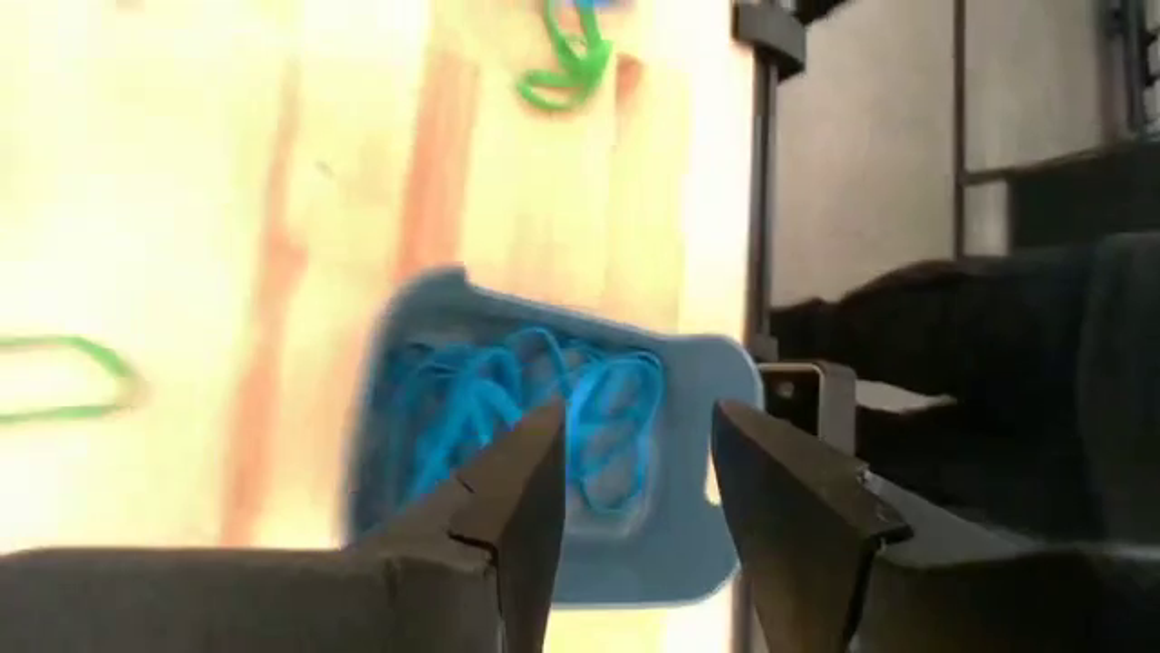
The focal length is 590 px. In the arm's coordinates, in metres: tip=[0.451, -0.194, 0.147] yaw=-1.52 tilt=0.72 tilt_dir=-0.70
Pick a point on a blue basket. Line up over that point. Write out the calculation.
Blue basket: pixel (655, 559)
Going straight down, the gripper lands at: (438, 429)
Error right in the image: about 0.091 m
Error up in the image: about -0.054 m
Image right, in the arm's axes = (cos(yaw), sin(yaw)) = (cos(-1.52), sin(-1.52)) = (0.051, -0.999)
Image up, in the arm's axes = (-sin(yaw), cos(yaw)) = (0.999, 0.051)
Move = error right * image right + error up * image up = 0.091 * (0.051, -0.999) + (-0.054) * (0.999, 0.051) = (-0.049, -0.094) m
Goal = tip + move = (0.451, -0.194) + (-0.049, -0.094) = (0.402, -0.288) m
Length of the move = sqrt((-0.049)^2 + (-0.094)^2) = 0.106 m
Lined up before the move (within 0.02 m)? 0.106 >= 0.02, so no
